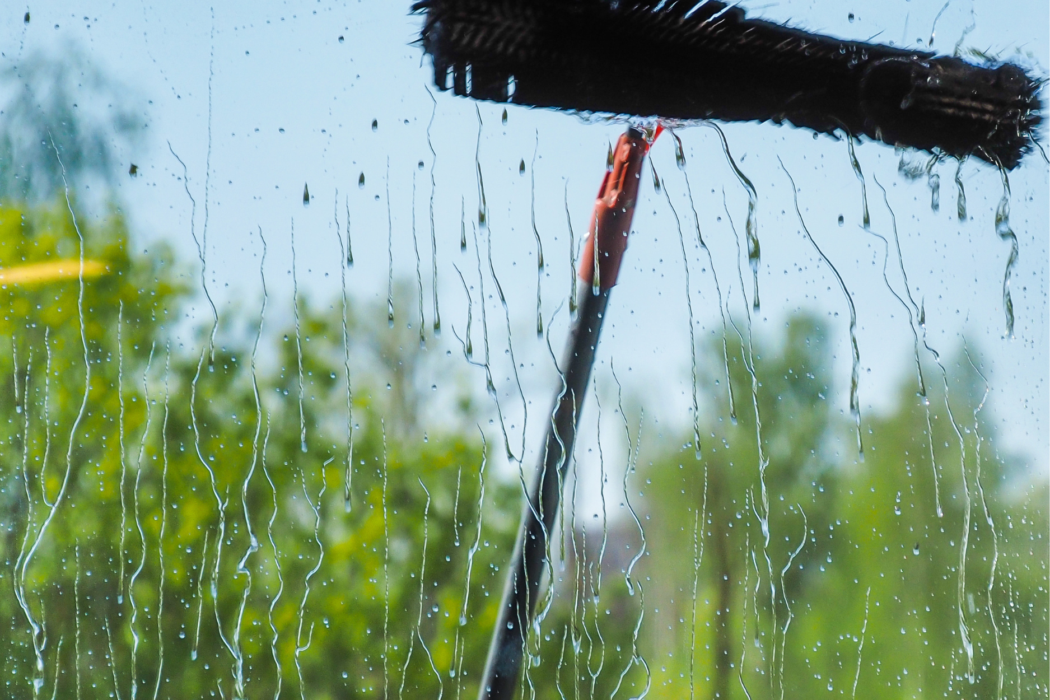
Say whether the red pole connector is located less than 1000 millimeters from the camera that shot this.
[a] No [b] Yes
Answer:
b
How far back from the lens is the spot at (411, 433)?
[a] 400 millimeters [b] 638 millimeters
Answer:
b
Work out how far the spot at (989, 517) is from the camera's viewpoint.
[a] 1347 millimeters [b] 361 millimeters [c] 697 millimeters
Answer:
c
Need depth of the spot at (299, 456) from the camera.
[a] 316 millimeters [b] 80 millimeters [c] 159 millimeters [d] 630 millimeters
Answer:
d
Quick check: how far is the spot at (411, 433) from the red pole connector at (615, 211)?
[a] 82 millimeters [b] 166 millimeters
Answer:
b
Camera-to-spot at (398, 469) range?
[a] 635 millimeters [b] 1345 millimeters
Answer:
a
